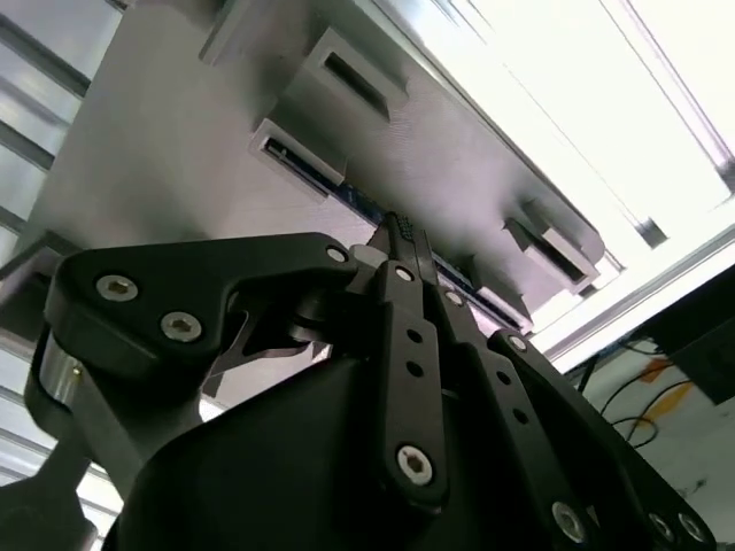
Input: Which one is more in the foreground, the point at column 283, row 146 or the point at column 122, row 216?
Output: point at column 283, row 146
Input: Where along the depth axis is the point at column 286, row 494, counting from the camera? In cm, please. Roughly is fine. Just the number.
Output: 6
Input: Depth of the point at column 144, row 26 from the viewer? In cm, please. Roughly is fine. Just the number.
Output: 16
Input: depth check: the point at column 98, row 392 vs the point at column 354, row 28, which is farther
Output: point at column 354, row 28
Input: The point at column 608, row 96 is how far from the camera? In cm, please. Roughly is fine. Just the number.
Output: 18
Input: I'd like to know the distance between the point at column 144, row 26 and the point at column 286, row 494. In cm, please. Roughly is fine. Just the number.
Output: 17
